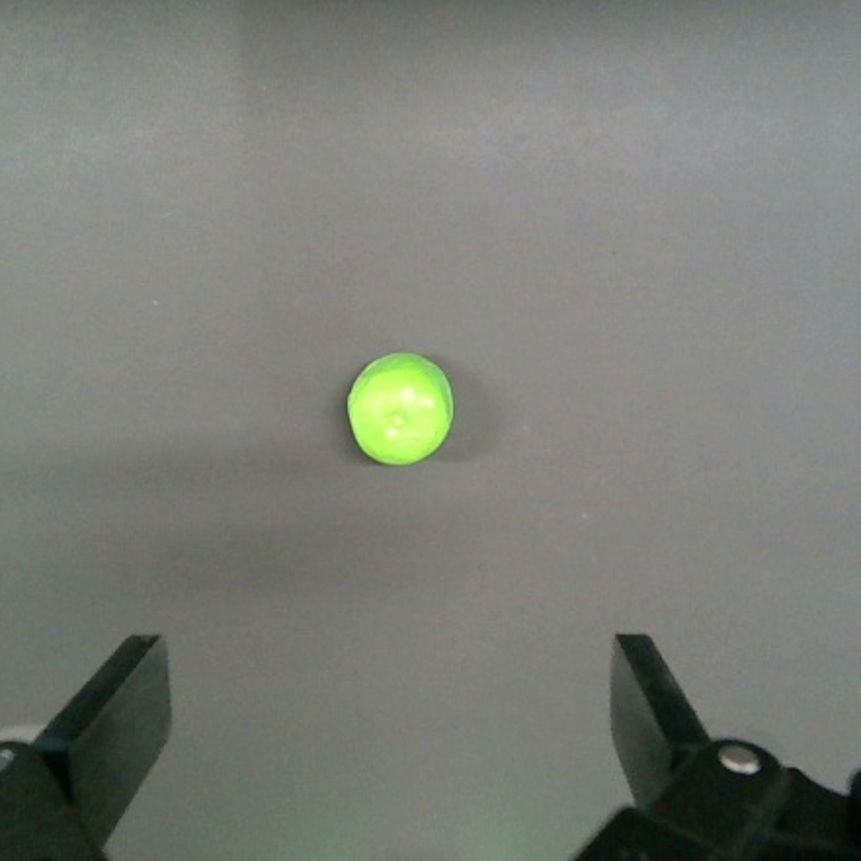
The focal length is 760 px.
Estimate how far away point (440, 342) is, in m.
0.568
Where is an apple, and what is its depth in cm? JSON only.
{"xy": [401, 410], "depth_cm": 51.3}
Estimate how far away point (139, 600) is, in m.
0.614
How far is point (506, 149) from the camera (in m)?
0.539
